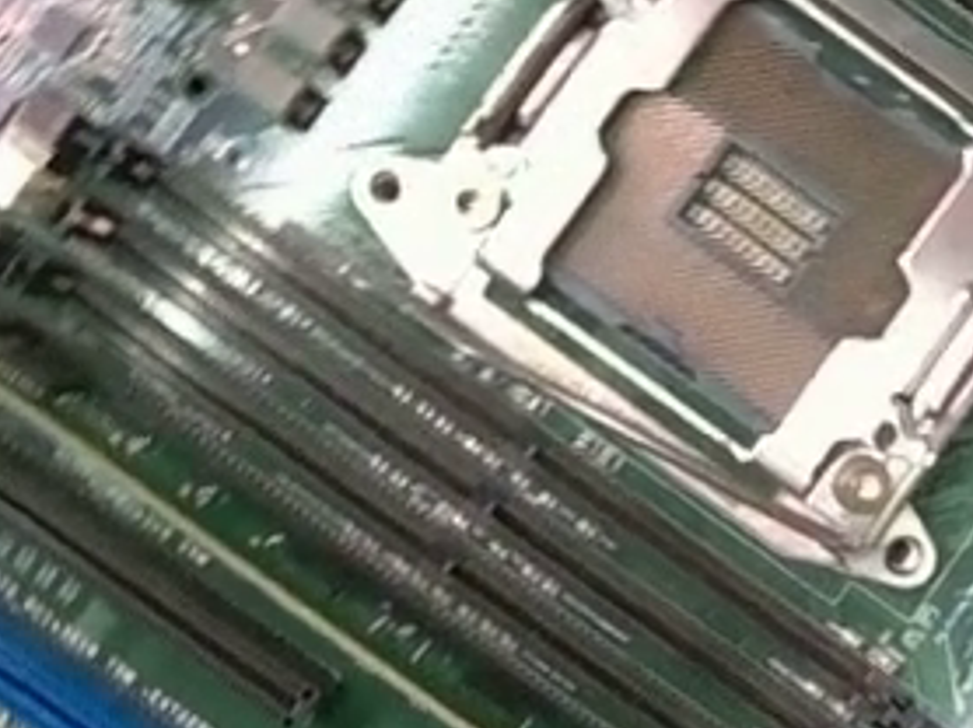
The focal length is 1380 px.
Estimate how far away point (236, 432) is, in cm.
20.3
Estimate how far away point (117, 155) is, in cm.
19.5
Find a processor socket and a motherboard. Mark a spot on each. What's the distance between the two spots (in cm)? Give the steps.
Processor socket: pixel (740, 215), depth ≈ 20.6 cm
Motherboard: pixel (390, 243), depth ≈ 20.4 cm
Difference across the image ≈ 5.2 cm
Depth difference = 20.6 - 20.4 = 0.2 cm
Distance = √(difference across the image² + depth difference²) = √(5.2² + 0.2²) = 5.2 cm
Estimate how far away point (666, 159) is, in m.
0.204
